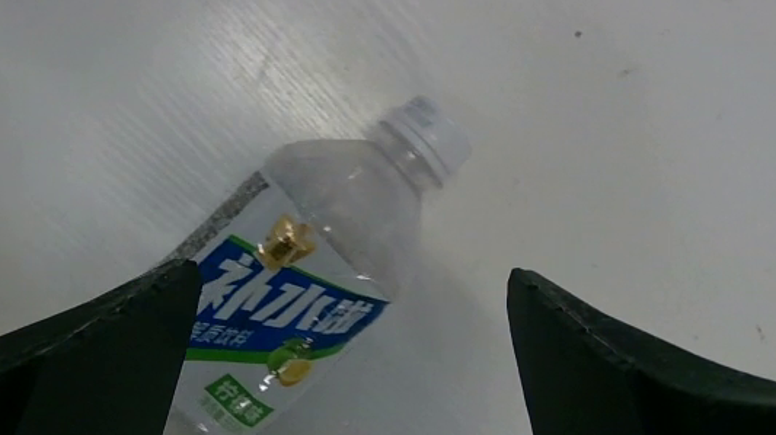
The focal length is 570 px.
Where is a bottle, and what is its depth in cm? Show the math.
Position in the image: (306, 253)
Opposite edges: (207, 221), (340, 355)
Apparent span = sqrt((340 - 207)^2 + (355 - 221)^2) = 189 px
Actual span ≈ 6.0 cm
Distance = focal length * actual span / apparent span = 570 * 6.0 / 189 = 18.1 cm
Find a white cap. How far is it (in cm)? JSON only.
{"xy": [441, 144], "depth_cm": 22.2}
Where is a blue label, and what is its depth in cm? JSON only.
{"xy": [258, 310], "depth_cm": 17.2}
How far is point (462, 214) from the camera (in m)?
0.24
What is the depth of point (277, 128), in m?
0.23
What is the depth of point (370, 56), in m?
0.23
